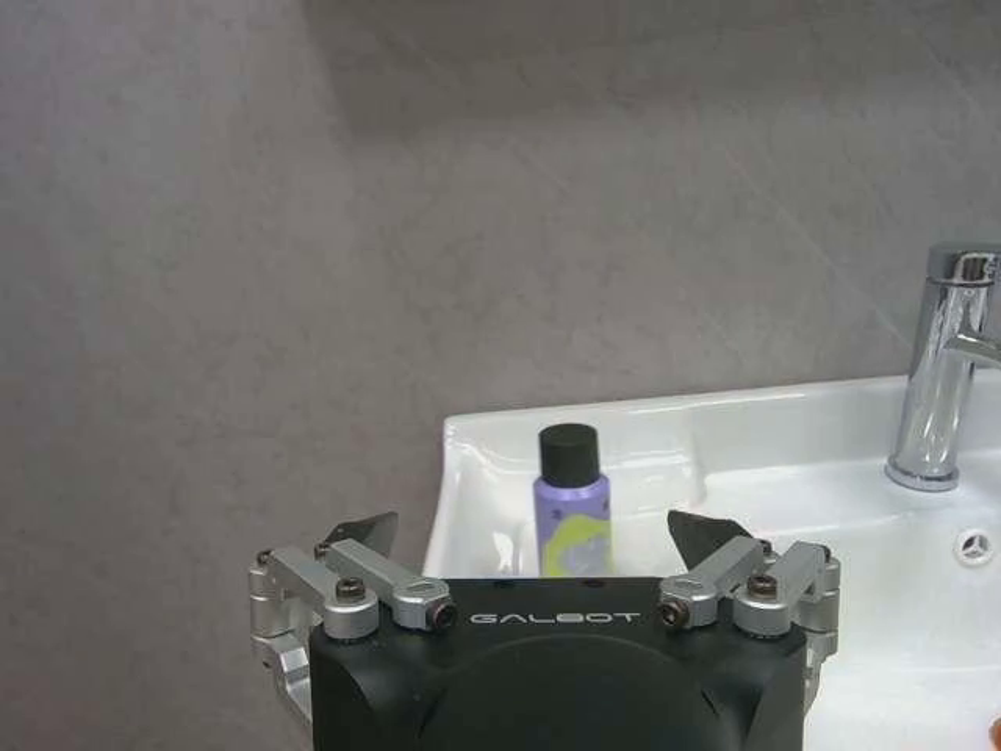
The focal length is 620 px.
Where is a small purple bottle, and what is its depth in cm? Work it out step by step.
Position in the image: (571, 488)
Edge pixels: (535, 501), (609, 499)
Size in the image = √((609 − 535)² + (501 − 499)²) = 74 px
Actual size ≈ 4.2 cm
Depth = focal length × actual size / size in the image = 620 × 4.2 / 74 = 35.2 cm
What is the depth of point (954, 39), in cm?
47.3
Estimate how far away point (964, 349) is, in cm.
44.3
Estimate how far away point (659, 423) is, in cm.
53.3
